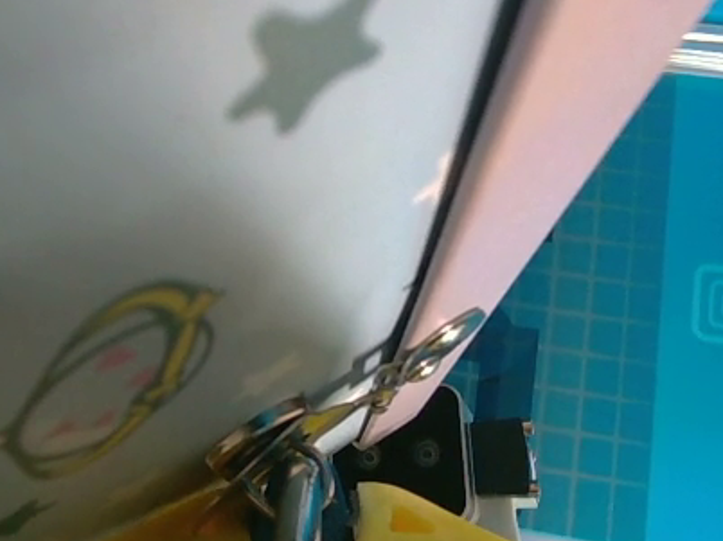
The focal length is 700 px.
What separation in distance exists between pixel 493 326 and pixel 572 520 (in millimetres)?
189

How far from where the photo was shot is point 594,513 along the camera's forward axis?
655mm

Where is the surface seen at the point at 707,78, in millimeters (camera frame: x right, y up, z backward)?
(353, 197, -749)

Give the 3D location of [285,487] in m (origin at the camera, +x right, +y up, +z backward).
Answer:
(-0.008, -0.022, -0.071)

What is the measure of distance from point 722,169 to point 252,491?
0.76m

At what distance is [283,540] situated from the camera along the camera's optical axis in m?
0.06

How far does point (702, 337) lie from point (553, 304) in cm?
14.0

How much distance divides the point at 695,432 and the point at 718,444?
2.2cm

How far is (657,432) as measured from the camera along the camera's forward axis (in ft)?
2.20

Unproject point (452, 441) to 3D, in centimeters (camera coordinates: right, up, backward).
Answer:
(2.7, -5.1, -21.4)

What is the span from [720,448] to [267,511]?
27.39 inches

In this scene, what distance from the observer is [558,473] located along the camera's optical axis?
66.2 centimetres

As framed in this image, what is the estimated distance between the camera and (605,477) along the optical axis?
66.2 cm

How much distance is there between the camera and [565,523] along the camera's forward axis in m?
0.65

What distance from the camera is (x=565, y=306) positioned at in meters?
0.70

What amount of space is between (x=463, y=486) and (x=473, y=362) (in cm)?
48.3

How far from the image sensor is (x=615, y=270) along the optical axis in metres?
0.70

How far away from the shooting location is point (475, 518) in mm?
209
